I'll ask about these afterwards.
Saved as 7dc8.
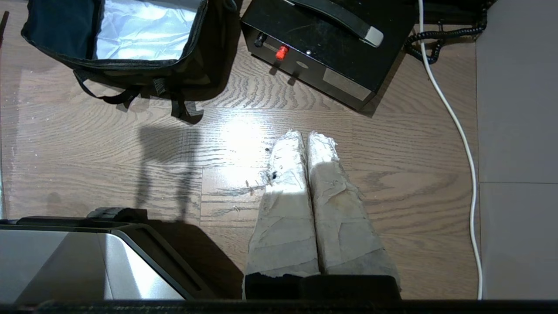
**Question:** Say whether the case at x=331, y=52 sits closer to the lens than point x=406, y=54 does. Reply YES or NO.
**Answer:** YES

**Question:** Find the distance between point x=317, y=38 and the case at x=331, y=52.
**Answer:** 0.037 meters

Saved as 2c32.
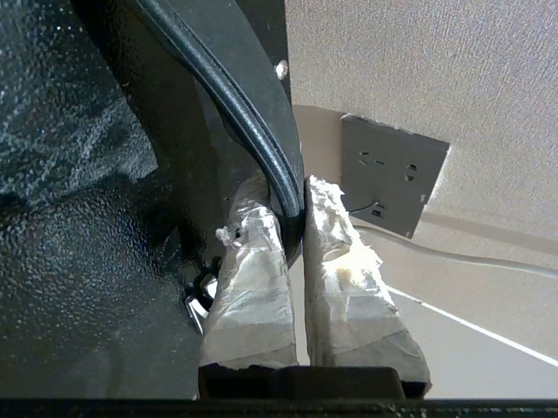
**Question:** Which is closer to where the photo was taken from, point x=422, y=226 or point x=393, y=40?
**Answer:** point x=393, y=40

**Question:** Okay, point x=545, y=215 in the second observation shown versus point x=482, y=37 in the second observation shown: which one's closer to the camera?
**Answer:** point x=482, y=37 in the second observation shown

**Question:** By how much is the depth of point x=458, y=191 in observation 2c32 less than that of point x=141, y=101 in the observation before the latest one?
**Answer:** 0.310 meters

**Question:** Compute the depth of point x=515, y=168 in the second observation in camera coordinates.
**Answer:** 0.287 meters

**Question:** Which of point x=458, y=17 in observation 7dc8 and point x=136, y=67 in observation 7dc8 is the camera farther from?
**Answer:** point x=458, y=17 in observation 7dc8

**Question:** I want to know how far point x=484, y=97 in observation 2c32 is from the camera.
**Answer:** 0.248 meters

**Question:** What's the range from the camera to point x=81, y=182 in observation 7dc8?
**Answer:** 0.635 meters

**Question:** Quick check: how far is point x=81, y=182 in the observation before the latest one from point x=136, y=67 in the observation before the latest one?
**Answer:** 0.330 meters

